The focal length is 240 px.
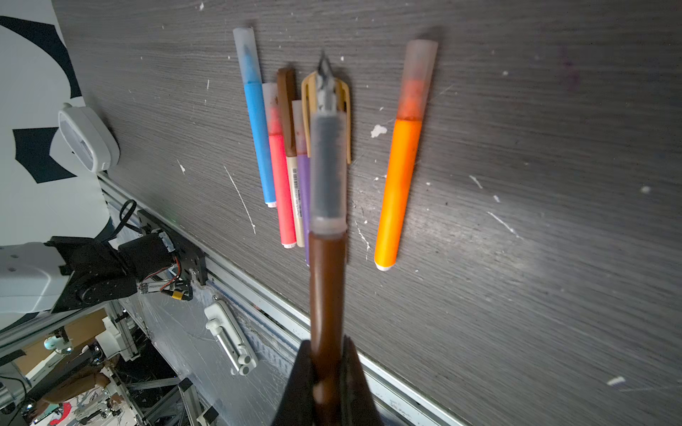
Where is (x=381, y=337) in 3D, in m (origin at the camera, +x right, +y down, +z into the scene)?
(0.049, 0.103, 0.214)

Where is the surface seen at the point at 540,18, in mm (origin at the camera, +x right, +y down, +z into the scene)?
(92, -79, 103)

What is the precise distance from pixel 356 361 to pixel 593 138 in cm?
13.5

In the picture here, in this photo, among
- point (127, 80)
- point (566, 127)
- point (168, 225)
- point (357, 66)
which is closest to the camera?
point (566, 127)

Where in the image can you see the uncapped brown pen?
(328, 280)

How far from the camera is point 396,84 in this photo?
14.2 cm

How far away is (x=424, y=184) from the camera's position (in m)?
0.151

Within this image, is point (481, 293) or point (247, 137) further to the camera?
point (247, 137)

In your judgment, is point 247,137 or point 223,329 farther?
point 223,329

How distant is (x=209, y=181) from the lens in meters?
0.294

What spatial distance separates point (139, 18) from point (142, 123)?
127 mm

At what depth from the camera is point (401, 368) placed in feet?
0.698

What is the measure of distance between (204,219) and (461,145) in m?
0.319

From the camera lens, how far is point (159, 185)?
37.8cm

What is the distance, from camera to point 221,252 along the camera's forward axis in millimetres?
334

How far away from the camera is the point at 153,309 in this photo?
64.2 centimetres

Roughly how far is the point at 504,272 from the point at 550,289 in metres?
0.022

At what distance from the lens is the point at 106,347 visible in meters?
1.012
